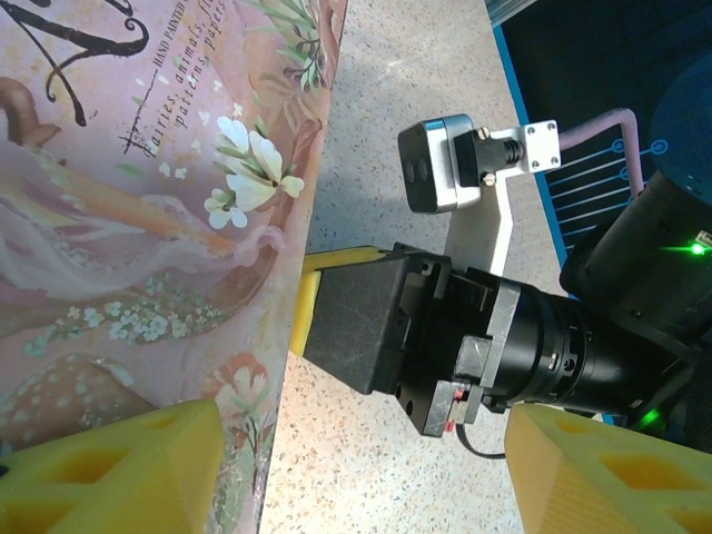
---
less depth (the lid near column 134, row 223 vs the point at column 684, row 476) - the point at column 684, row 476
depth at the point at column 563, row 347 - 19.5 centimetres
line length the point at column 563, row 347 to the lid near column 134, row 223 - 18.2 centimetres
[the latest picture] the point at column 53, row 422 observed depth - 7.2 centimetres
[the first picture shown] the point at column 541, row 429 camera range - 7.6 centimetres
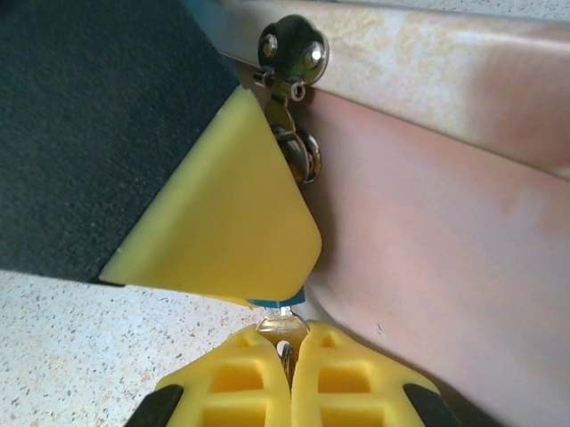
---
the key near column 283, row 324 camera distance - 8.8 centimetres
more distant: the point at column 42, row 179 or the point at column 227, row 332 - the point at column 227, row 332
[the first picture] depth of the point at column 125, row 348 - 8.2 centimetres
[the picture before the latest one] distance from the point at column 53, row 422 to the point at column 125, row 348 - 1.6 centimetres
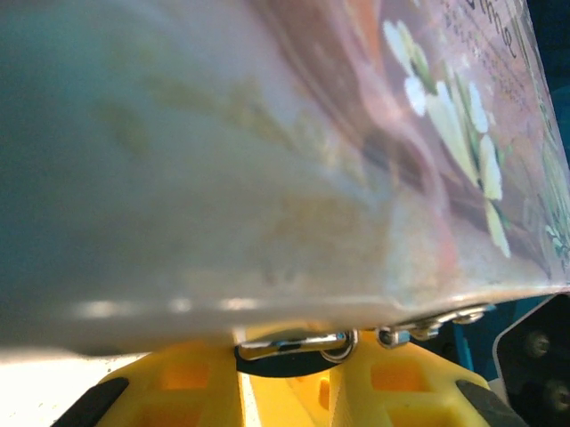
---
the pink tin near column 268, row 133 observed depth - 5.7 centimetres
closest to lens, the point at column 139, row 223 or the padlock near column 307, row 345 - the point at column 139, row 223
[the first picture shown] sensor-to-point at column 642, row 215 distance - 17.6 centimetres
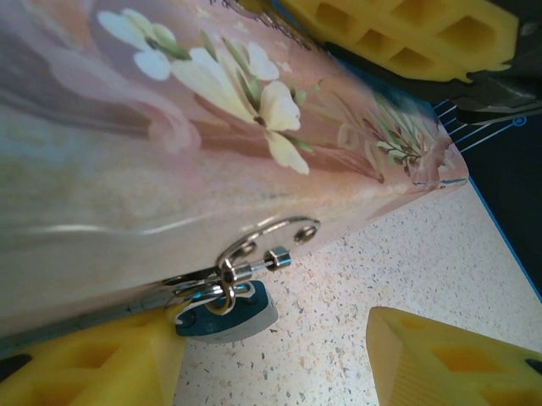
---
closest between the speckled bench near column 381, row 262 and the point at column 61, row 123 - the point at column 61, row 123
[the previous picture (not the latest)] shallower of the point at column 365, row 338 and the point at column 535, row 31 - the point at column 365, row 338
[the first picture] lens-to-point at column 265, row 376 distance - 11.4 centimetres
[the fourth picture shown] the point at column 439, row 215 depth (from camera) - 34.3 centimetres
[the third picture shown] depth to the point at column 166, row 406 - 5.4 centimetres
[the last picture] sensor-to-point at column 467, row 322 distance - 27.1 centimetres
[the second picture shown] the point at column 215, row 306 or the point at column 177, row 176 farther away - the point at column 215, row 306
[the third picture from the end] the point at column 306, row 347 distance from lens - 7.8 centimetres
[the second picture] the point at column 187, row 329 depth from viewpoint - 22.7 centimetres
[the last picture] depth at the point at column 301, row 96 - 6.9 centimetres
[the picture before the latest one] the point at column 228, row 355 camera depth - 7.1 centimetres
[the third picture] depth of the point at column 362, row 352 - 7.2 centimetres
